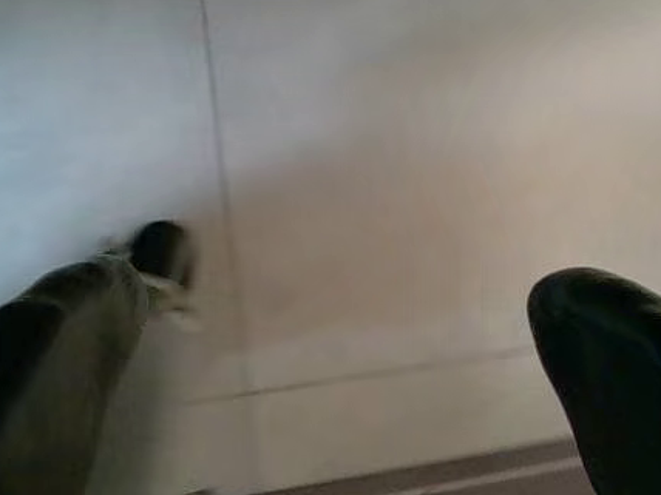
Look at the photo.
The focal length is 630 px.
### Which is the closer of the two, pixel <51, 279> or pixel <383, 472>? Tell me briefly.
Pixel <51, 279> is closer to the camera.

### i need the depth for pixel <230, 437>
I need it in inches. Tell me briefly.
Its depth is about 26.3 inches.

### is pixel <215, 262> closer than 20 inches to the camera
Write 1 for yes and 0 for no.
0

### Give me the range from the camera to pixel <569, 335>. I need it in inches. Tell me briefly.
Somewhere near 3.7 inches.

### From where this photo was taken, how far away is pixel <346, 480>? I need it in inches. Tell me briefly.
27.6 inches.

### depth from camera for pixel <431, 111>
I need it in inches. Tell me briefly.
Approximately 26.2 inches.

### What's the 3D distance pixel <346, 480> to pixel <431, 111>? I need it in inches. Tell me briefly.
They're about 16.3 inches apart.

